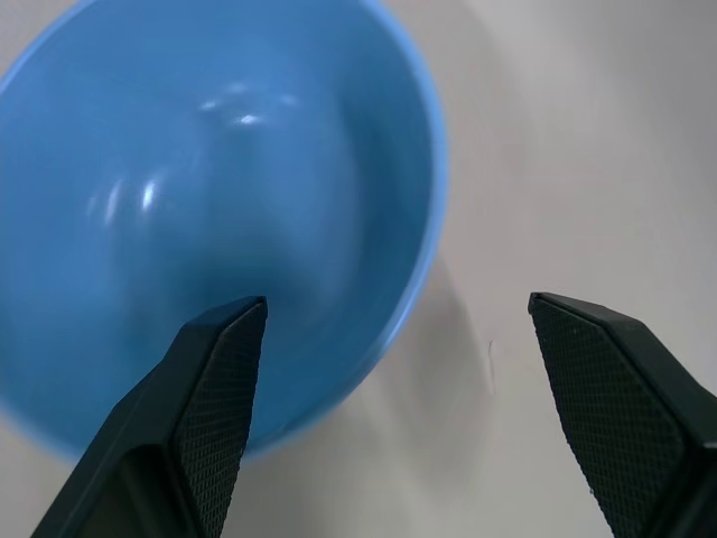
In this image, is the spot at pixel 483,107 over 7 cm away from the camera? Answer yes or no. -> Yes.
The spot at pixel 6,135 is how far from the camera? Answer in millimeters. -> 139 mm.
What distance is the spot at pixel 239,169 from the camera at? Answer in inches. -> 6.4 in.
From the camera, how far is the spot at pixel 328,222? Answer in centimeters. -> 15.1 cm.
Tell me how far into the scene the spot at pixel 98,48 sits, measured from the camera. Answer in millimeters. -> 144 mm.
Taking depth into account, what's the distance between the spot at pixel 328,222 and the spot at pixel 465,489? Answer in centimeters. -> 9.5 cm.
